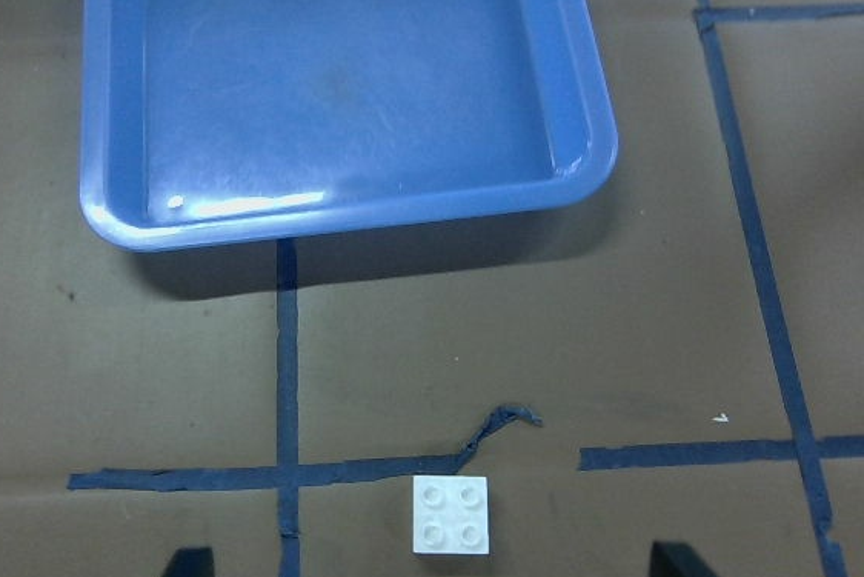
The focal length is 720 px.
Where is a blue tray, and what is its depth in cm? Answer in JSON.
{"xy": [285, 85], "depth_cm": 40.0}
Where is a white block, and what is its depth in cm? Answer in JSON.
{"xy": [449, 503], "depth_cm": 30.6}
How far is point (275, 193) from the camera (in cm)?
37.8
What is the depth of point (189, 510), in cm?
32.7
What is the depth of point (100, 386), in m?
0.347
